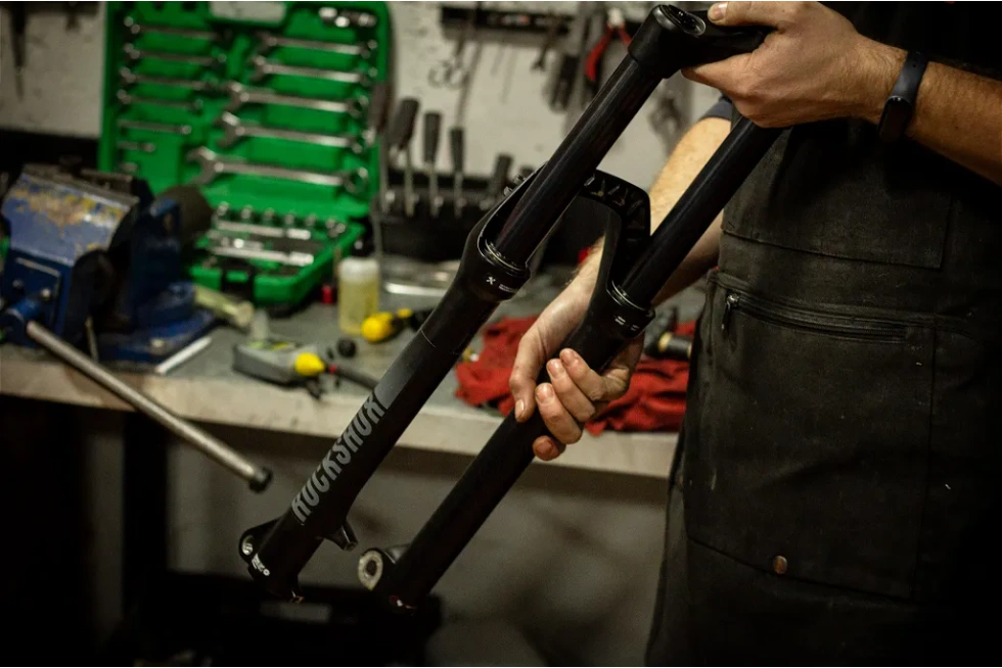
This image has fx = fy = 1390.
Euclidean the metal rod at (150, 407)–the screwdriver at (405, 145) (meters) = 0.57
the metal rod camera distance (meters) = 1.45
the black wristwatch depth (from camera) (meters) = 1.04
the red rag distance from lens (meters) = 1.52
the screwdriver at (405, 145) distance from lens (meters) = 1.84
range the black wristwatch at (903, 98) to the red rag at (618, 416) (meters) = 0.58
